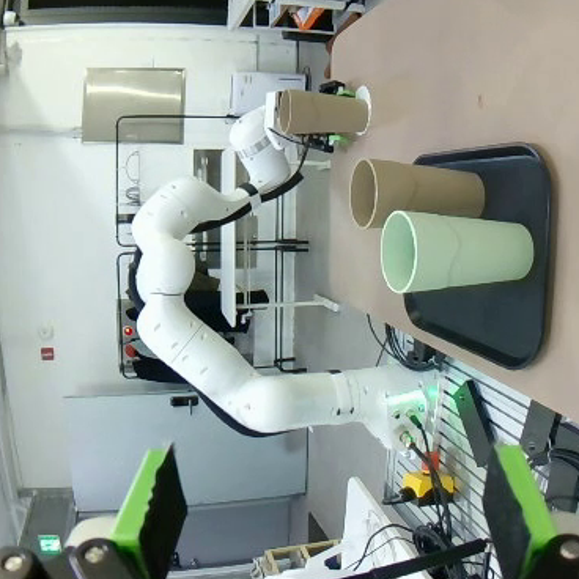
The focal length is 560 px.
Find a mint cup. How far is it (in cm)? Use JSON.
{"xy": [430, 250], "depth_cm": 55.0}
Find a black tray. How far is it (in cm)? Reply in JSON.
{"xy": [490, 320], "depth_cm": 69.4}
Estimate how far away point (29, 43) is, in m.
3.877
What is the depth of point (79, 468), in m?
4.062
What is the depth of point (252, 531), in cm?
461.7
